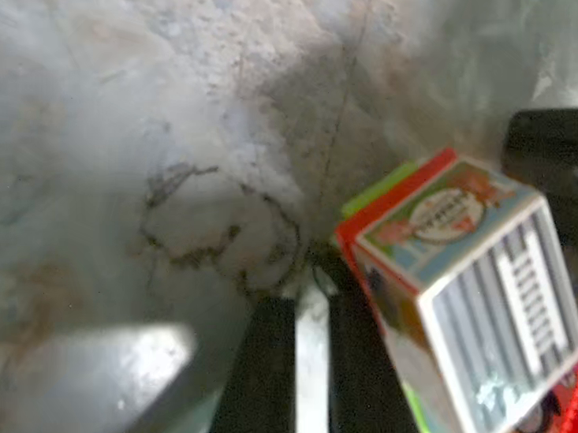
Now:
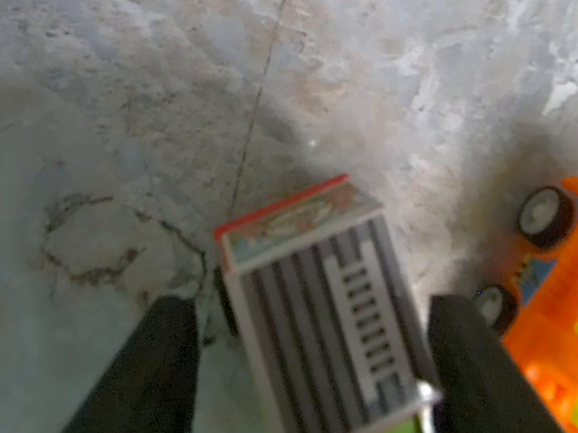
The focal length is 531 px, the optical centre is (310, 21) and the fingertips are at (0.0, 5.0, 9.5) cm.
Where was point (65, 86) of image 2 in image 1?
[177, 34]
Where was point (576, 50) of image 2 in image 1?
[552, 51]
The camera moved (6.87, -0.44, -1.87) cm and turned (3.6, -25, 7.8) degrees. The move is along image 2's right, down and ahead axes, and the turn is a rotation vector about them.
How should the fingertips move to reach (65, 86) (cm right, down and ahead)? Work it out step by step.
In image 1: (177, 34)
Lens distortion: small
Corrected for the turn = (177, 34) rotated by (-3.6, 25, -7.8) degrees = (417, 69)
Disparity in x = 417 - 65 = 352 px
Pixels from centre = 417 - 310 = 107 px
Depth = (focal length × move right - pixels from centre × move ahead) / disparity = (531 × 6.87 - 107 × (-1.87)) / 352 = (3647.97 - (-200.09)) / 352 = 3848.06 / 352 = 10.9 cm
Right of the camera = (x - centre x) × depth / focal length = (65 - 310) × 10.9 / 531 = -5.0 cm
Down from the camera = (y - centre y) × depth / focal length = (86 - 21) × 10.9 / 531 = 1.3 cm
From the fingertips = (right, down, depth) - fingertips = (-5.0, 1.3, 10.9) - (0.0, 5.0, 9.5) = (-5.0, -3.7, 1.4) cm
Is that point where the fingertips would close? no
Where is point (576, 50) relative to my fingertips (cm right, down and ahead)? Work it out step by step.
In image 1: (552, 51)
Lens distortion: small
Corrected for the turn = (552, 51) rotated by (-3.6, 25, -7.8) degrees = (939, 37)
Disparity in x = 939 - 576 = 363 px
Pixels from centre = 939 - 310 = 629 px
Depth = (focal length × move right - pixels from centre × move ahead) / disparity = (531 × 6.87 - 629 × (-1.87)) / 363 = (3647.97 - (-1176.23)) / 363 = 4824.2 / 363 = 13.3 cm
Right of the camera = (x - centre x) × depth / focal length = (576 - 310) × 13.3 / 531 = 6.7 cm
Down from the camera = (y - centre y) × depth / focal length = (50 - 21) × 13.3 / 531 = 0.7 cm
From the fingertips = (right, down, depth) - fingertips = (6.7, 0.7, 13.3) - (0.0, 5.0, 9.5) = (6.7, -4.3, 3.8) cm
Is that point where the fingertips would close? no
